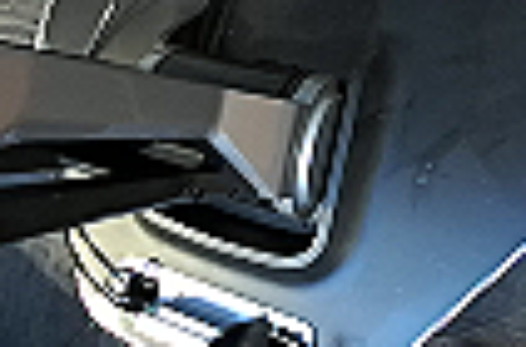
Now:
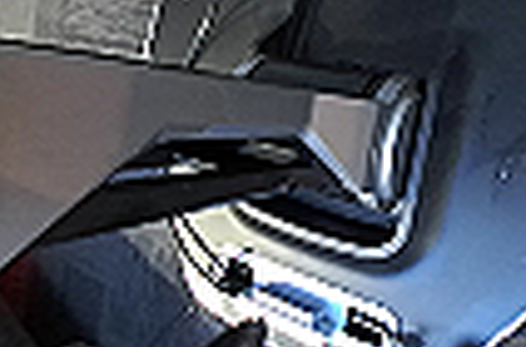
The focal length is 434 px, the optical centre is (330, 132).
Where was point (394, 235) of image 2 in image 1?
[310, 245]
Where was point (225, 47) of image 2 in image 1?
[132, 36]
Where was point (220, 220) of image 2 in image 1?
[123, 230]
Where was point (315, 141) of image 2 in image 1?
[224, 143]
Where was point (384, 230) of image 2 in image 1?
[302, 236]
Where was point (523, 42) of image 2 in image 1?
[443, 46]
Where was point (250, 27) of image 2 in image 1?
[160, 16]
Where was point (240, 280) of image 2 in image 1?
[142, 294]
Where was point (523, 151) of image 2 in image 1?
[441, 156]
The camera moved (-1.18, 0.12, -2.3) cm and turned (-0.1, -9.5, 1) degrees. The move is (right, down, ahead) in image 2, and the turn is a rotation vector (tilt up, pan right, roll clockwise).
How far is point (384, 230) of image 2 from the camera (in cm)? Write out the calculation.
Match in image 1: (302, 236)
Lens distortion: small
Corrected for the turn = (302, 236) rotated by (0.1, 9.5, -1) degrees = (376, 235)
Parallax in x = 376 - 384 = -8 px, too small to triangulate
Depth by eye ~ 42.2 cm
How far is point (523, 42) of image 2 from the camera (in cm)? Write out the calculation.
Match in image 1: (443, 46)
Lens distortion: small
Corrected for the turn = (443, 46) rotated by (0.1, 9.5, -1) degrees = (522, 37)
Parallax in y = 37 - 42 = -5 px, too small to triangulate
Depth by eye ~ 39.0 cm
